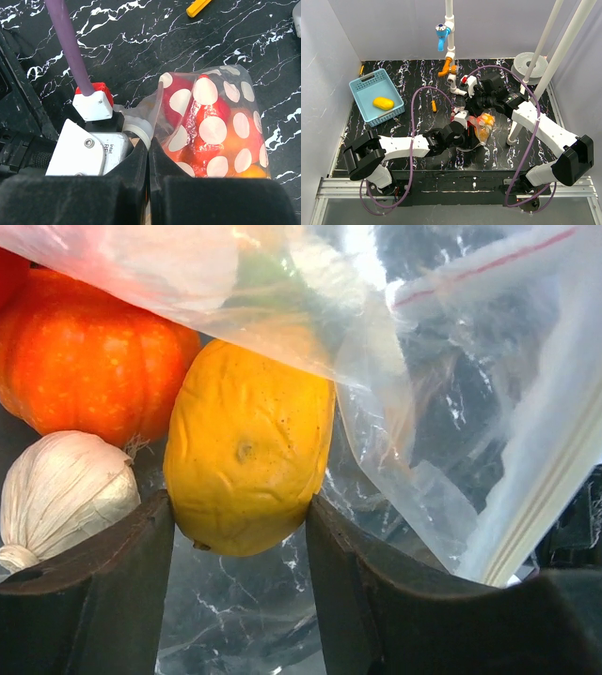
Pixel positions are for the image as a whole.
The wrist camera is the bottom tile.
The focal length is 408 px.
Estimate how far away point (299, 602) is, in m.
0.268
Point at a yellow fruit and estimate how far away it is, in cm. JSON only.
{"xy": [249, 460], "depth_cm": 12.0}
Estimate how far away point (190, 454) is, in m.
0.123
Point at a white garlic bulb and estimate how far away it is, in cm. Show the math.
Pixel: (66, 492)
Edge pixels: (0, 523), (126, 454)
Apparent span = √((126 - 0)² + (523 - 454)²) = 144 px
Real span ≈ 4.7 cm
Depth = focal length × real span / apparent span = 408 × 4.7 / 144 = 13.3 cm
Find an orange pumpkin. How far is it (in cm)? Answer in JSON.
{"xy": [85, 361], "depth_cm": 14.0}
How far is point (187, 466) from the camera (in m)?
0.123
